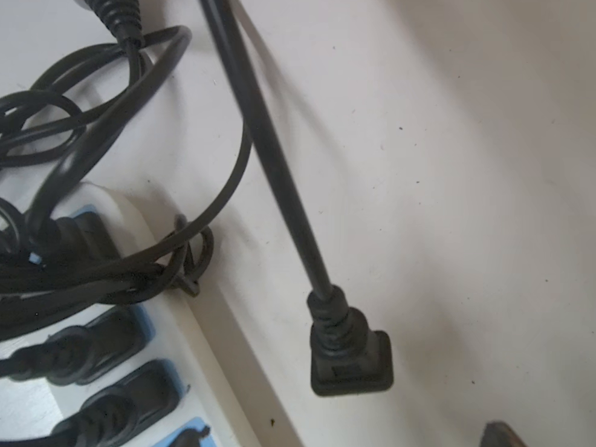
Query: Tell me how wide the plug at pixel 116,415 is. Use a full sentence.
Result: The estimated width of the plug at pixel 116,415 is 1.9 centimetres.
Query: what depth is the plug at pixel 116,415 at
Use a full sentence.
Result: The distance from the camera to the plug at pixel 116,415 is 14.2 centimetres.
